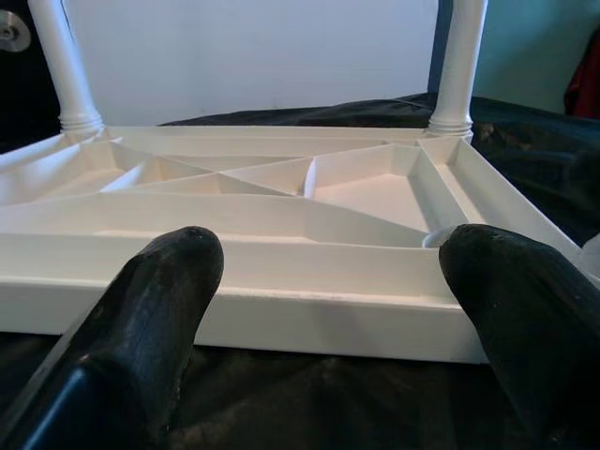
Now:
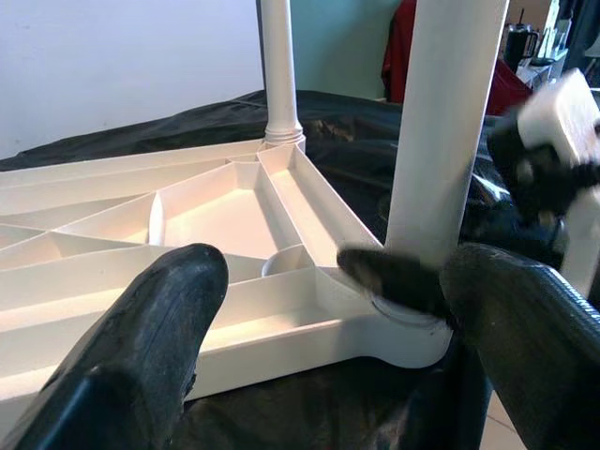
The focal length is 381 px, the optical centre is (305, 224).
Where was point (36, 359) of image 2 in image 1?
hidden
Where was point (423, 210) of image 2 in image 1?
out of view
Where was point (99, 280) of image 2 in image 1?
[251, 220]
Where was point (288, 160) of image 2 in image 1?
[449, 153]
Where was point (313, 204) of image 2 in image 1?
[476, 200]
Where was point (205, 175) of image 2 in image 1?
[363, 152]
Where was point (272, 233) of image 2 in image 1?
[427, 217]
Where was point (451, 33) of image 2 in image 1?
out of view
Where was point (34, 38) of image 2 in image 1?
[233, 23]
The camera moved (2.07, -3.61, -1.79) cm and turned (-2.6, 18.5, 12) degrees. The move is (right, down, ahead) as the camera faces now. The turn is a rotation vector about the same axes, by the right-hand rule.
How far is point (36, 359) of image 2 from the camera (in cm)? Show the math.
Same point in image 1: hidden, so can't triangulate
Depth: about 20.3 cm
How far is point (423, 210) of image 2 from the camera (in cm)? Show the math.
Same point in image 1: out of view, so can't triangulate
Depth: about 18.6 cm
